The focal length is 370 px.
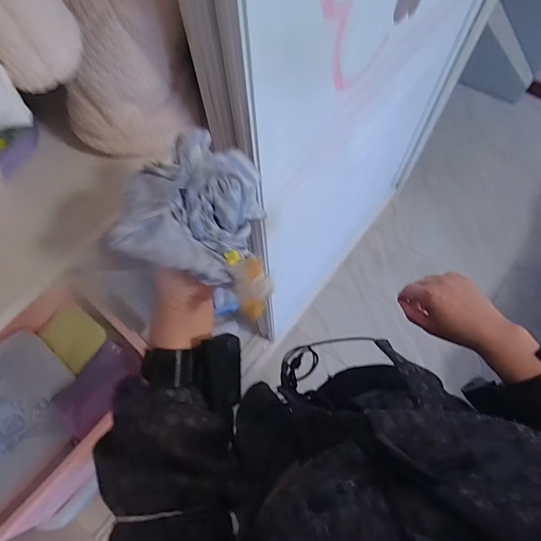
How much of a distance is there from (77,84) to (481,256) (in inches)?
63.26

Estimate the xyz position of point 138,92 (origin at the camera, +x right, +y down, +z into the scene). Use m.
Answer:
(-0.137, -0.185, 0.384)

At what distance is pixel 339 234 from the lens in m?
1.474

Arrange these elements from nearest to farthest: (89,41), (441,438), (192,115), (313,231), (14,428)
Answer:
1. (441,438)
2. (89,41)
3. (192,115)
4. (14,428)
5. (313,231)

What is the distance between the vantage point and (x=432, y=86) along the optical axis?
110.1cm

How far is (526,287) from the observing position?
145.2cm

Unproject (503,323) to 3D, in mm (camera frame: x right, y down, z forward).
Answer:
(253, 58, 400)

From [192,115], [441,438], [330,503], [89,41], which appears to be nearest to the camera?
[330,503]

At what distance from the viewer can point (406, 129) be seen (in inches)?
48.31

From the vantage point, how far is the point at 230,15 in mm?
288

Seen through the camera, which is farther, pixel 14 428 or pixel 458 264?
pixel 458 264

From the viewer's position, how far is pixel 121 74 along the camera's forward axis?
0.365m

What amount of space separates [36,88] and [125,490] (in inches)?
12.55

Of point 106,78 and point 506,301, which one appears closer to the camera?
point 106,78

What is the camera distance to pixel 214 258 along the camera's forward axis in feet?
1.069

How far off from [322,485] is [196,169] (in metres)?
0.266

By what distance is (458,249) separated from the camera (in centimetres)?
153.9

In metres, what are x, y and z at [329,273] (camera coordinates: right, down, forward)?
(0.238, 0.010, 1.485)

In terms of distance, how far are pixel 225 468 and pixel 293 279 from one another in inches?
39.83

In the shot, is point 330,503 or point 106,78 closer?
point 330,503

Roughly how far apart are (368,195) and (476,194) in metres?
0.648

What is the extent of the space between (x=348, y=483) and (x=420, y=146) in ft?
4.411

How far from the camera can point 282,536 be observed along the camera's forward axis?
0.226 metres
